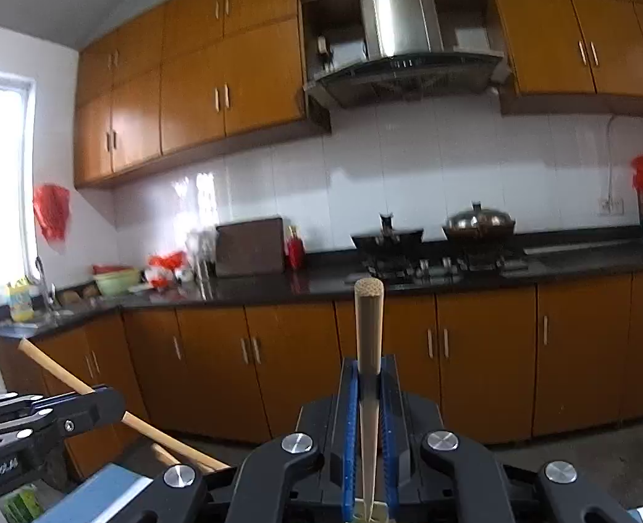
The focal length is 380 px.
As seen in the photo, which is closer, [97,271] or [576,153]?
[576,153]

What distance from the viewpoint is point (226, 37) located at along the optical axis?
1620mm

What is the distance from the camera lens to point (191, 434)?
1.773 m

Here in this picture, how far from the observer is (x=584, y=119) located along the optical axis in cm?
150.2

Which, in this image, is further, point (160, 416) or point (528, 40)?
point (160, 416)

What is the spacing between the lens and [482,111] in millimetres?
1669

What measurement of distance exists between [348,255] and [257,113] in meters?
0.832

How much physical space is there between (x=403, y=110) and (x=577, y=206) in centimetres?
100.4

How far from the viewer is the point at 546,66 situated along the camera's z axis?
1.233m

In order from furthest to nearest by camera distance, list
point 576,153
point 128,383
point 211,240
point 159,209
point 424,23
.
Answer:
point 159,209 > point 211,240 > point 128,383 > point 576,153 > point 424,23

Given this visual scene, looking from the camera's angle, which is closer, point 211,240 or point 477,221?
point 477,221

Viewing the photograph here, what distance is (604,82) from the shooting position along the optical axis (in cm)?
115.8

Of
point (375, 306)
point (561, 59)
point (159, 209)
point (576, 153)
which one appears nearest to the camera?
point (375, 306)

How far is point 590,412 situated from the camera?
1.171 metres

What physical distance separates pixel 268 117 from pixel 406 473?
169.6 cm

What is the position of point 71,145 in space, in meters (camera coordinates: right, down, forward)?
(-1.643, -0.742, 2.001)

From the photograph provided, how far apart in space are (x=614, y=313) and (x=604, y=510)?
148.3cm

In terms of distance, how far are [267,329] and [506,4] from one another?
1739 millimetres

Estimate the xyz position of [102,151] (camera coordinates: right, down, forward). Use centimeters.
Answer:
(-132.1, -64.6, 193.5)

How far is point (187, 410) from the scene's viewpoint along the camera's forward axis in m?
1.713

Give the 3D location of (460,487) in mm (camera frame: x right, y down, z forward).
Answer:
(25, 43, 59)

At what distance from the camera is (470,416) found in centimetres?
132.2

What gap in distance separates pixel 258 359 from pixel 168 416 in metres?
0.710
